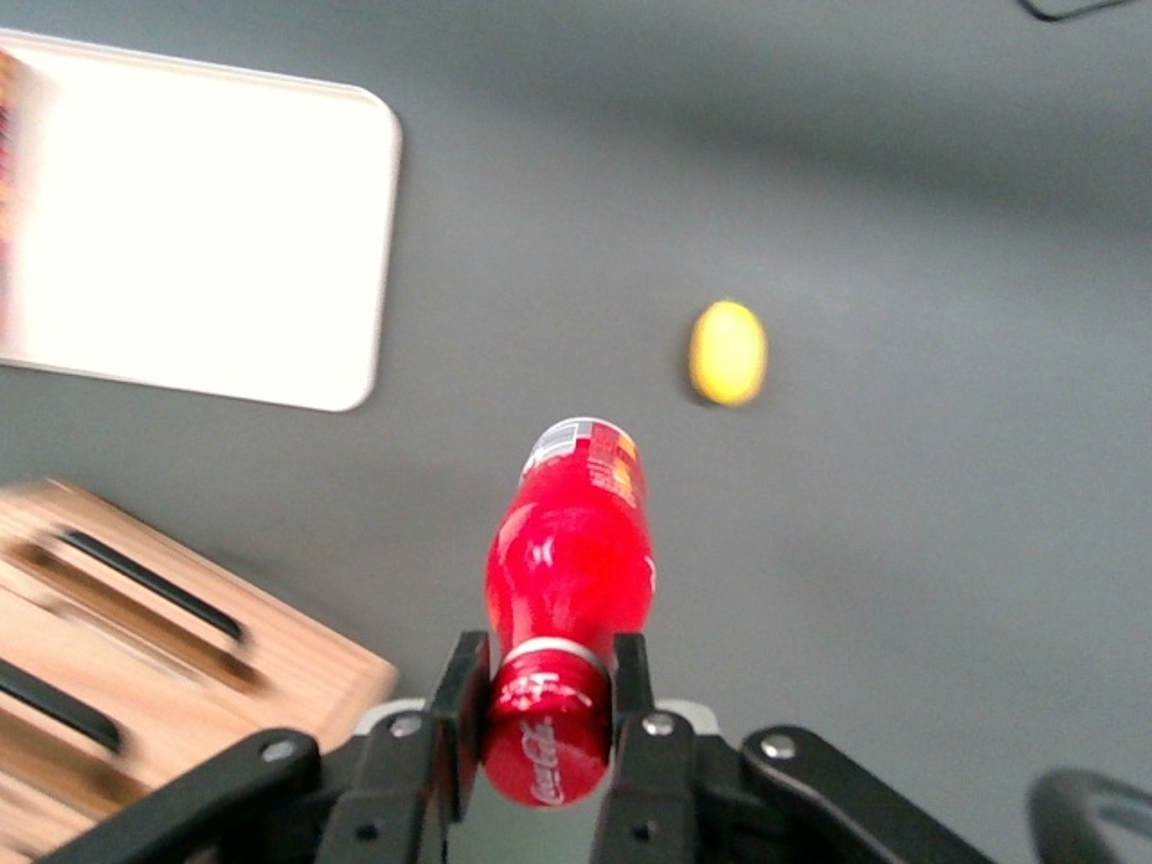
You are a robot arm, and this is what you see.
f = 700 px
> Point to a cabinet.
<164, 668>
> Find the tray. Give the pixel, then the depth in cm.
<200, 236>, 58.4 centimeters
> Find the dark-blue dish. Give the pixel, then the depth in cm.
can't see any dark-blue dish
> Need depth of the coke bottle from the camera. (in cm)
around 17.1 centimeters
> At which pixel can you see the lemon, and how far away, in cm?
<729, 351>, 56.5 centimeters
